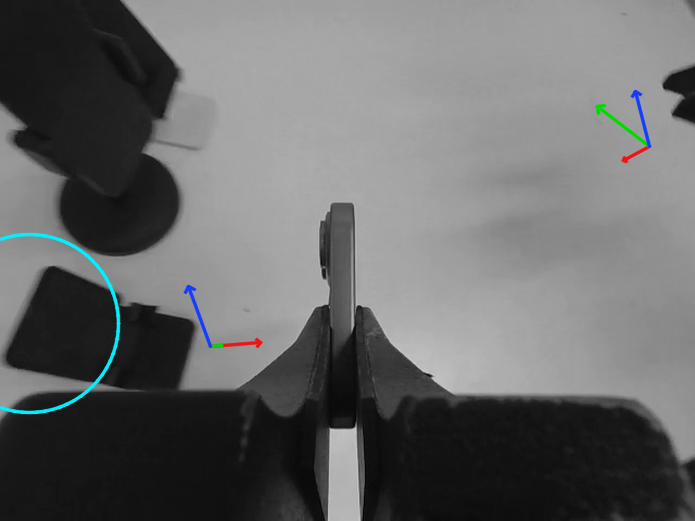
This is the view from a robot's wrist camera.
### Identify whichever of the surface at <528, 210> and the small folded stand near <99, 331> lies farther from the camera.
The surface at <528, 210>.

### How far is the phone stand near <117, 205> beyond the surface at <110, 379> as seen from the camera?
Roughly 82 mm.

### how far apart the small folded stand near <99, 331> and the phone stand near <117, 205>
Roughly 147 mm.

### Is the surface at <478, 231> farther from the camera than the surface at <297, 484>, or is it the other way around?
The surface at <478, 231>.

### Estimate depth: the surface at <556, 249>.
Roughly 495 mm.

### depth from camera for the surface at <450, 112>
Roughly 532 mm.

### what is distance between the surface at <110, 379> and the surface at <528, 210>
Roughly 462 mm.

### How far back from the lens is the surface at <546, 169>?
Roughly 530 mm.

